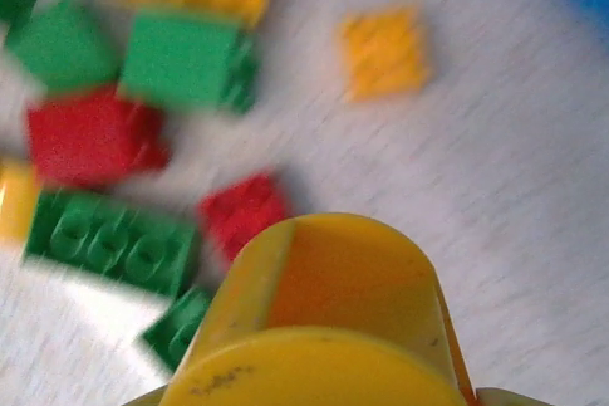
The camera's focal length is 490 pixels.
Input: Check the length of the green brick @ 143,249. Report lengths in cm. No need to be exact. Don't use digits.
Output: Seven centimetres
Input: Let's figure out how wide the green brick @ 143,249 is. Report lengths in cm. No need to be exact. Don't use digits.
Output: Three centimetres
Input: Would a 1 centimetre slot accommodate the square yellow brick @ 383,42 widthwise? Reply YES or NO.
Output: NO
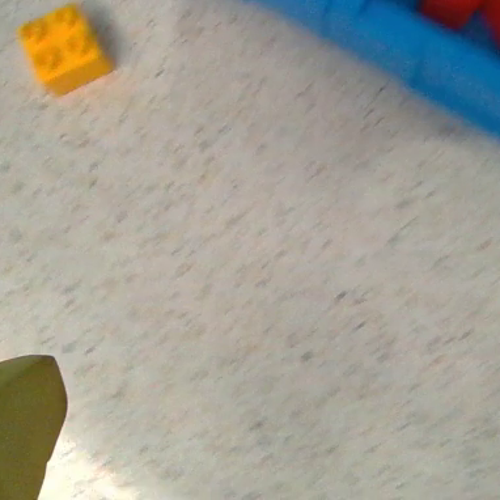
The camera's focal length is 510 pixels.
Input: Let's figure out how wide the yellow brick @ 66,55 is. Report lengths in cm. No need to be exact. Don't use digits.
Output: Three centimetres
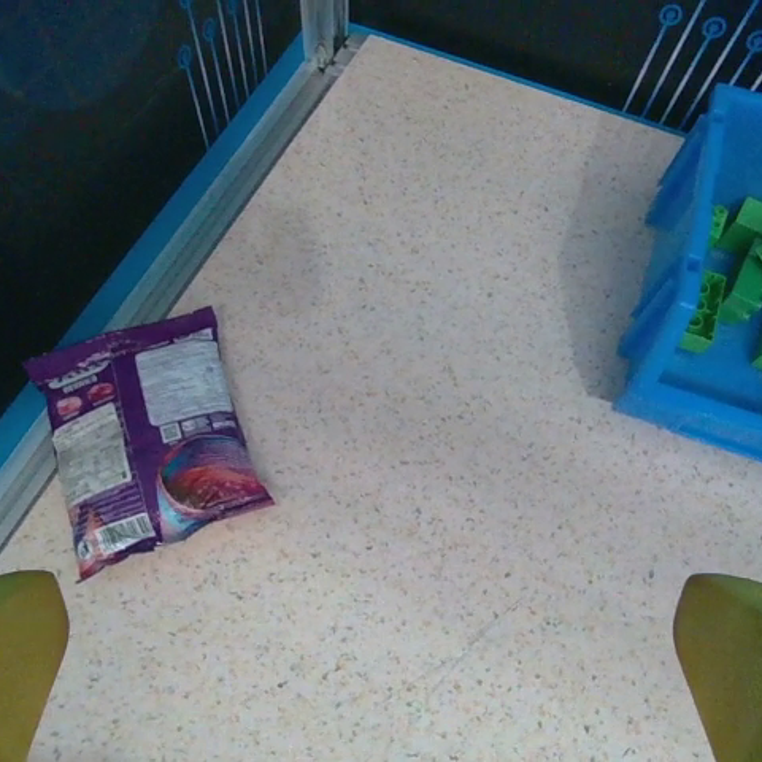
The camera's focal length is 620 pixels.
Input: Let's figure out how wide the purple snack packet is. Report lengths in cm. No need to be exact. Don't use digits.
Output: Twelve centimetres
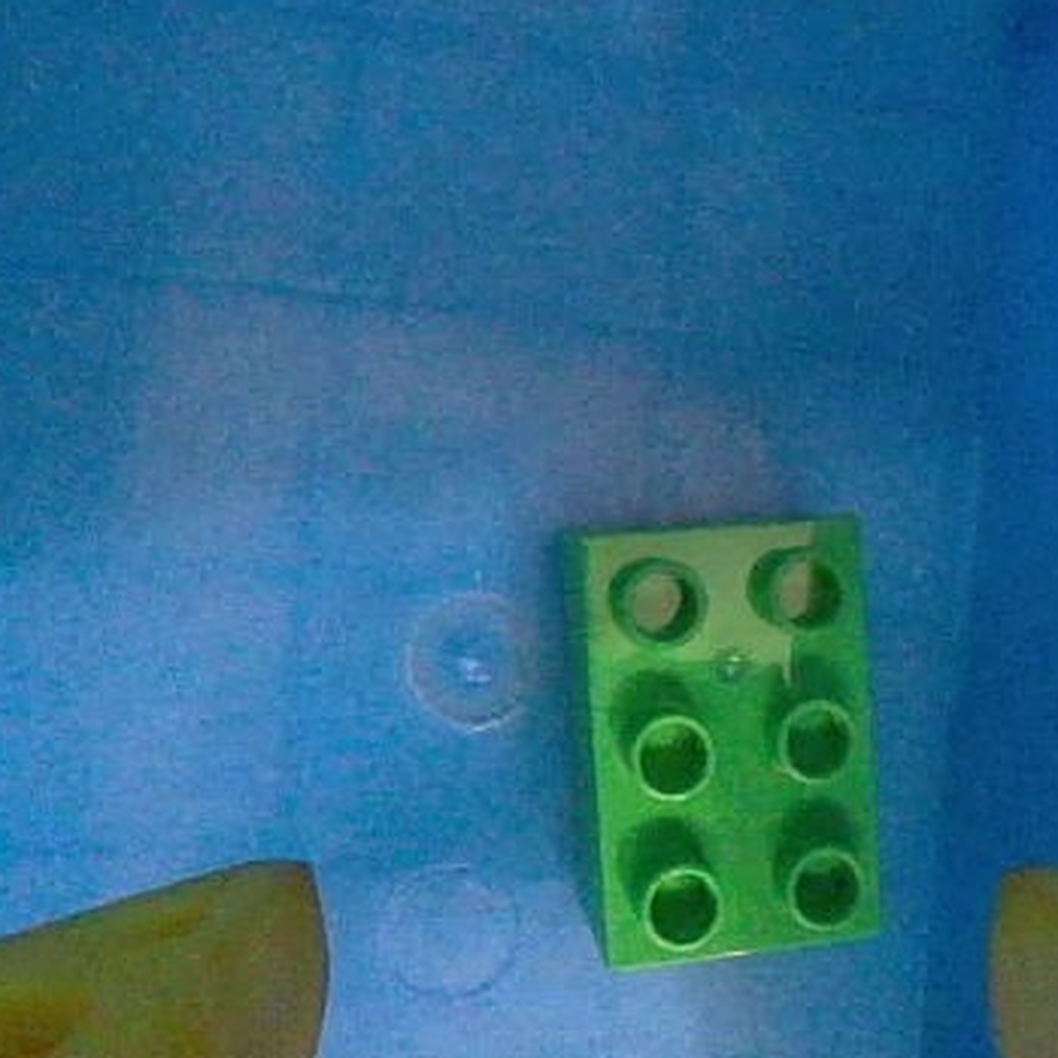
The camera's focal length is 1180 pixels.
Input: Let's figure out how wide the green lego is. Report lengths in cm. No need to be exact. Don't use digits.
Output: Three centimetres
